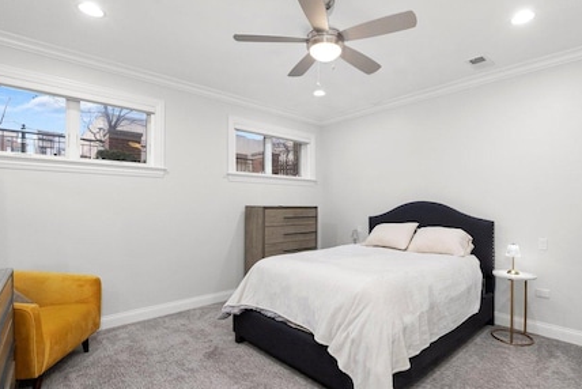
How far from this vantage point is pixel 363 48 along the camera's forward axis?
2.99m

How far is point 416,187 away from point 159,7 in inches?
125

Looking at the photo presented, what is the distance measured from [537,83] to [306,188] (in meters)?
3.26

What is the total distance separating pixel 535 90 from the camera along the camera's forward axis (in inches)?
119

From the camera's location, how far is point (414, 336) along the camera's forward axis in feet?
6.60

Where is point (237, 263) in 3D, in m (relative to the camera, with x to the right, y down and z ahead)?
(-0.67, 0.93, 4.41)

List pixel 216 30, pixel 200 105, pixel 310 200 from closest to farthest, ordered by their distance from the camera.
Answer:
1. pixel 216 30
2. pixel 200 105
3. pixel 310 200

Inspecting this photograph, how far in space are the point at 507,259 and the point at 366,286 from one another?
2.11 metres

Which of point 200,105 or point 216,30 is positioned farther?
point 200,105

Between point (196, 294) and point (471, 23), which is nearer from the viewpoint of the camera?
point (471, 23)

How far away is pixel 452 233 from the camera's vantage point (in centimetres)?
328

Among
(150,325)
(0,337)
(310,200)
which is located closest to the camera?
(0,337)

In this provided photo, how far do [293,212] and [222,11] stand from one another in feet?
8.42

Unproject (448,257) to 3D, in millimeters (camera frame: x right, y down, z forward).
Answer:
(1526, 613, 2950)

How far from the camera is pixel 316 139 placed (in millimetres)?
5428

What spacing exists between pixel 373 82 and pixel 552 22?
5.70ft

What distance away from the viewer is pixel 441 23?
2.53 metres

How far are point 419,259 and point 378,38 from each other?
1.99 m

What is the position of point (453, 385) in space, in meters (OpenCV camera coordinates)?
(1.15, 1.35, 2.10)

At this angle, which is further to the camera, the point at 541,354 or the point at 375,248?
the point at 375,248

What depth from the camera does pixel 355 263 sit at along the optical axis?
2727 mm

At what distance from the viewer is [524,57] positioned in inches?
116

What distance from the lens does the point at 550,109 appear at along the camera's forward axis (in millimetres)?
2903
